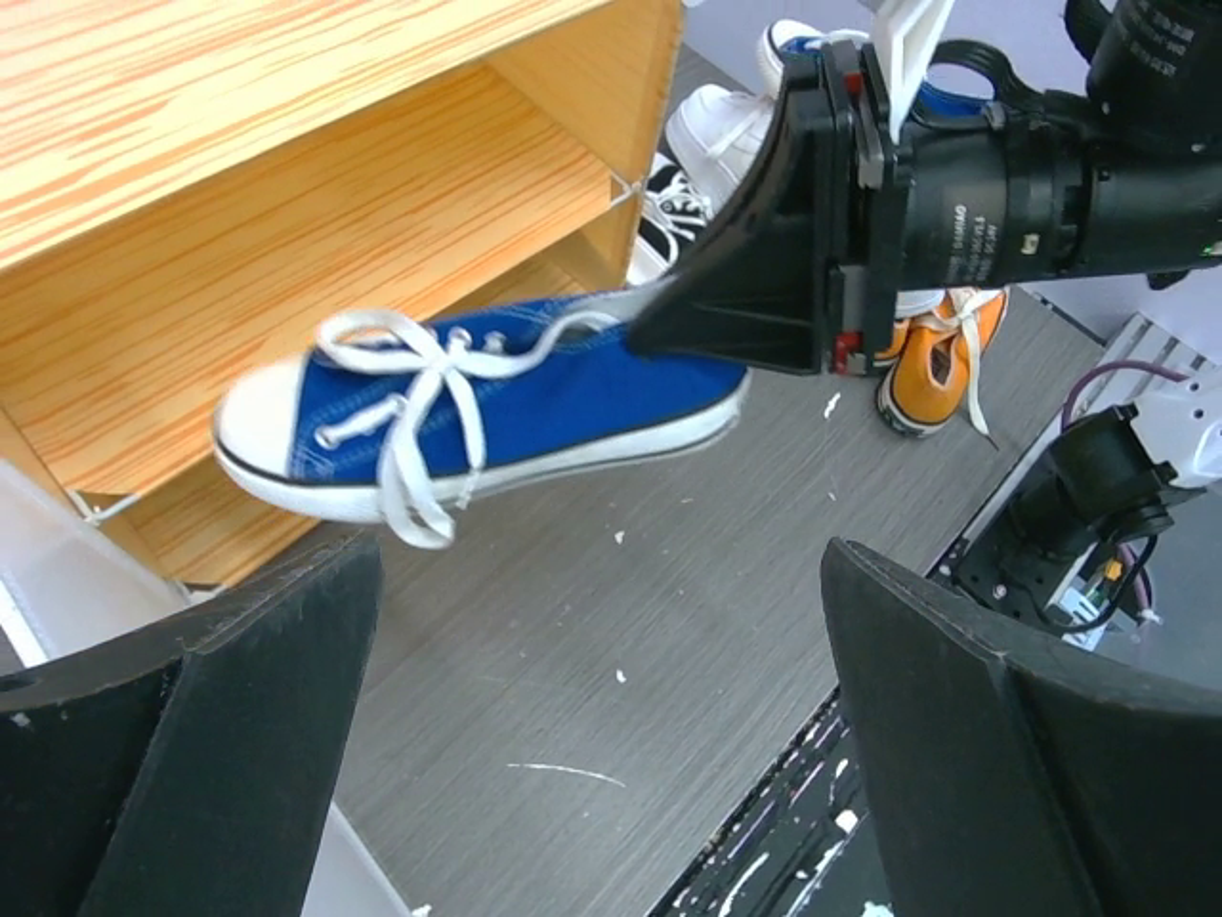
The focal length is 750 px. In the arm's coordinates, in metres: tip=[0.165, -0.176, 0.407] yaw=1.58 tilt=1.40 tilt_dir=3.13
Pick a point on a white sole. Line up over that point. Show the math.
White sole: at (325, 501)
Where the gripper would land: (530, 782)
Offset right in the picture ≈ -0.101 m
Offset up in the picture ≈ 0.086 m
Picture right, in the arm's axes = (cos(yaw), sin(yaw)) = (cos(1.58), sin(1.58)) = (-0.009, 1.000)
Picture up, in the arm's axes = (-sin(yaw), cos(yaw)) = (-1.000, -0.009)
Move = offset right × picture right + offset up × picture up = -0.101 × (-0.009, 1.000) + 0.086 × (-1.000, -0.009) = (-0.085, -0.102) m
New position = tip + move = (0.165, -0.176) + (-0.085, -0.102) = (0.080, -0.278) m
Length of the move = √((-0.085)² + (-0.102)²) = 0.133 m
Lined up before the move (within 0.02 m)? 0.133 ≥ 0.02, so no
